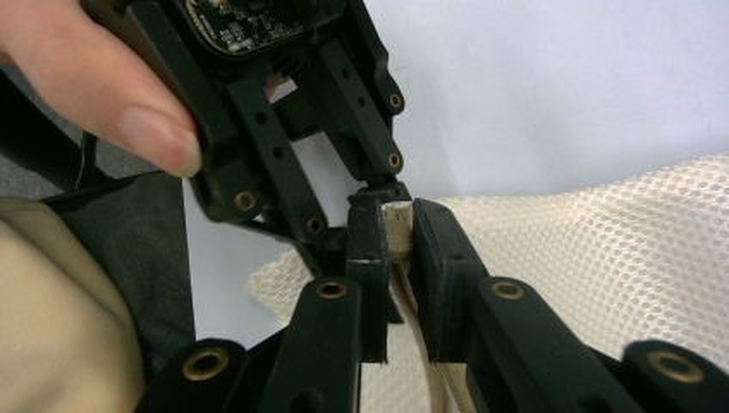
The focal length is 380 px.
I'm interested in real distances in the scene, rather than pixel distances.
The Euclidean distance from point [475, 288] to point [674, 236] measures 149 mm.
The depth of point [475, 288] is 70 mm.
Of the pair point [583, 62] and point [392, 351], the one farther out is point [583, 62].
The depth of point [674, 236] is 163 mm.
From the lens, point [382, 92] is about 150 mm away.
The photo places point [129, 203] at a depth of 275 mm.
